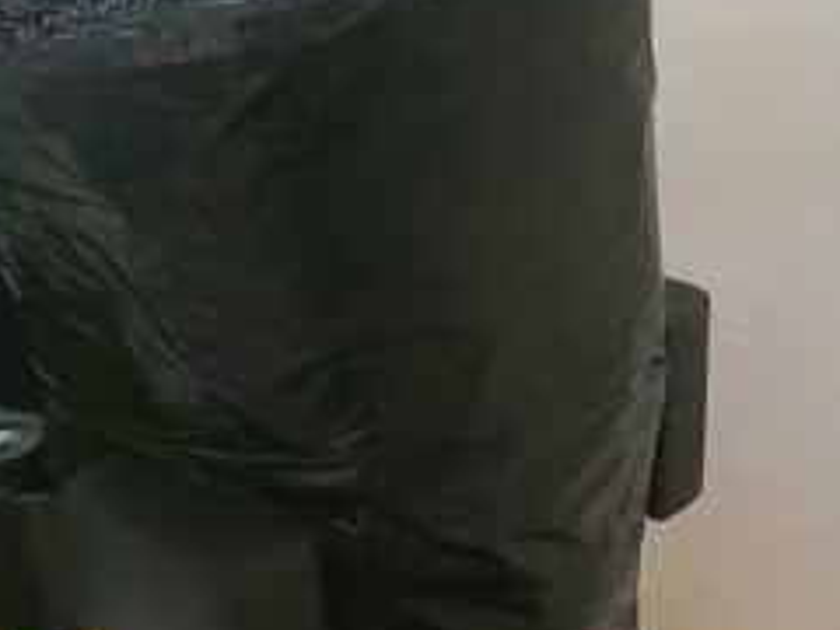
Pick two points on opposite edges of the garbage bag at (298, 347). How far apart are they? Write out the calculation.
Real size ≈ 4.7 cm
Edges: (31, 357), (661, 334)
Apparent size = sqrt((661 - 31)^2 + (357 - 334)^2) = 630 px
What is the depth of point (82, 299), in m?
0.09
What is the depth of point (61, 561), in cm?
10.6
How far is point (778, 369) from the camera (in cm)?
40.1
